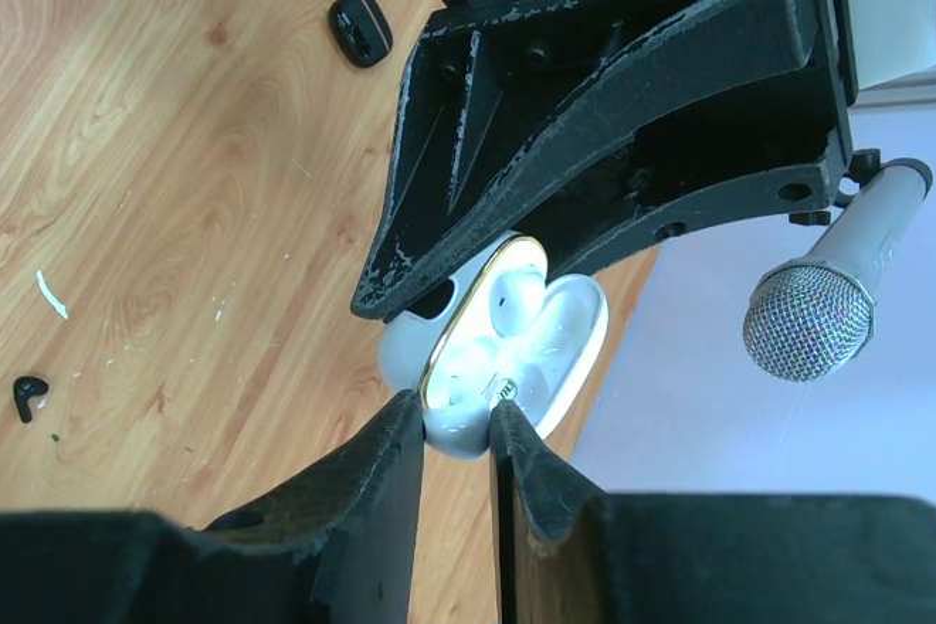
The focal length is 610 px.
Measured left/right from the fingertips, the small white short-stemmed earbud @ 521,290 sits 1.6 cm right.
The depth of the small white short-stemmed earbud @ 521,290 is 15.3 cm.
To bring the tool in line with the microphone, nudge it right.
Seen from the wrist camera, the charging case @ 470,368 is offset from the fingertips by 0.4 cm right.
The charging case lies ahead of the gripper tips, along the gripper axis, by 1.0 cm.
